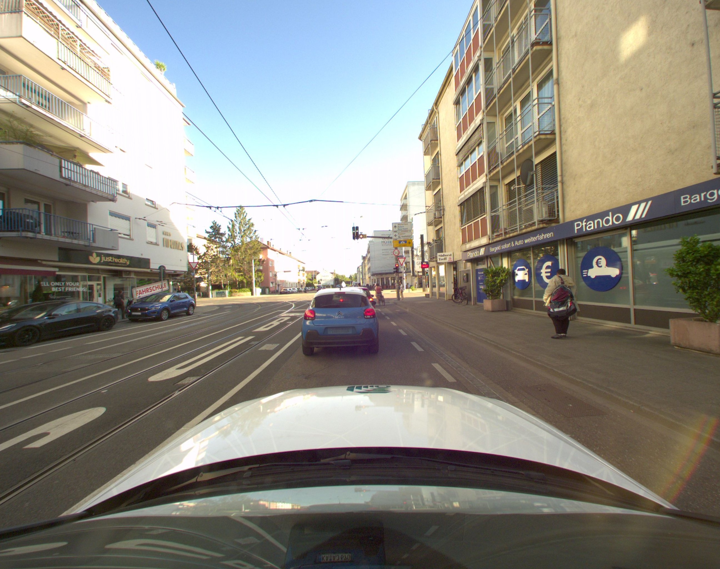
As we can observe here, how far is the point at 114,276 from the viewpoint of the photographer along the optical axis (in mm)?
18117

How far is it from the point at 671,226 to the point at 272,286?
240 ft

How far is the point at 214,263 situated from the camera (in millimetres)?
56565

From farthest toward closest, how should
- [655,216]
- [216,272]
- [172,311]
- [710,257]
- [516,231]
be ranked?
[216,272] → [172,311] → [516,231] → [655,216] → [710,257]

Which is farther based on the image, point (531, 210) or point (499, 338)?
point (531, 210)

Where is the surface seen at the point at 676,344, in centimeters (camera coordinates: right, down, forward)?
(555, 107, 479)

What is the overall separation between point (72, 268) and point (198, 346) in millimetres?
14145

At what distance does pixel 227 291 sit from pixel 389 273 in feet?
121

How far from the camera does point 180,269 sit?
23180mm

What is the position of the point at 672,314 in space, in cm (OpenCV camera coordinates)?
(643, 65, 563)

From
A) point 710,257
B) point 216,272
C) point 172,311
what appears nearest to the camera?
point 710,257

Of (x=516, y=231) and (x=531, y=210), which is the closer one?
(x=531, y=210)

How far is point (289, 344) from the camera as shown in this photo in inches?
278

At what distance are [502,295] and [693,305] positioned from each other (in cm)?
745

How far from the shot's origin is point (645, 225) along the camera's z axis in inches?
272

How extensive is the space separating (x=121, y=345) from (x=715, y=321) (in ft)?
44.7

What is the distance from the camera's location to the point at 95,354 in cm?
694

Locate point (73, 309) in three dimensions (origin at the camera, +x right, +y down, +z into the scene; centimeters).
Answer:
(-1197, 108, 1106)

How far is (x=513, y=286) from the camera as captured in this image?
11.6 metres

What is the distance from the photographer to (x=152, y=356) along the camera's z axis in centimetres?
634

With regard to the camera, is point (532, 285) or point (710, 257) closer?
point (710, 257)

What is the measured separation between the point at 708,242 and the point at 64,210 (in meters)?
25.5

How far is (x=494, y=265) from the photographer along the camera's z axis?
12.6 m
